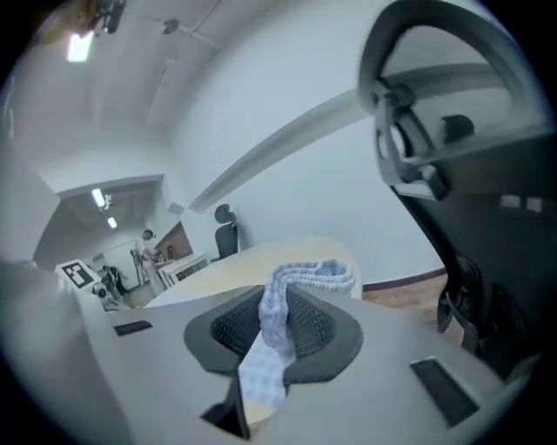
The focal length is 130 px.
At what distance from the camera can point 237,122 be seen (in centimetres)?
100.3

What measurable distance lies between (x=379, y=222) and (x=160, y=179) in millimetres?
2922

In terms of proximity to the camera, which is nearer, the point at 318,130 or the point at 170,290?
the point at 170,290

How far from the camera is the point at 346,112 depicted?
71.0 cm

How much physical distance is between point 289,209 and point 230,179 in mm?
759

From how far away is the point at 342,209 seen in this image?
3.007 ft

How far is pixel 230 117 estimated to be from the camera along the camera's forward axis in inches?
40.32

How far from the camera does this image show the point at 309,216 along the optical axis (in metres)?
1.060

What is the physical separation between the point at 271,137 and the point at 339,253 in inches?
37.40

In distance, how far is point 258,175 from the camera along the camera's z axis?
120.0 centimetres

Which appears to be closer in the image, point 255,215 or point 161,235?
point 255,215

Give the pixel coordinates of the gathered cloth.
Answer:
[274,308]

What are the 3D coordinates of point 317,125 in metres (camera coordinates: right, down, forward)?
(0.311, -0.712, 0.839)

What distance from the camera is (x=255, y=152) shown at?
107.6cm

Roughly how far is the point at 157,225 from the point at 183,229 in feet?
5.970

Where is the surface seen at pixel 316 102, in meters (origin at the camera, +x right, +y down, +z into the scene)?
(0.267, -0.774, 0.676)

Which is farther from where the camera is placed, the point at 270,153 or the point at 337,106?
the point at 270,153

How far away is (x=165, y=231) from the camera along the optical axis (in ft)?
9.276
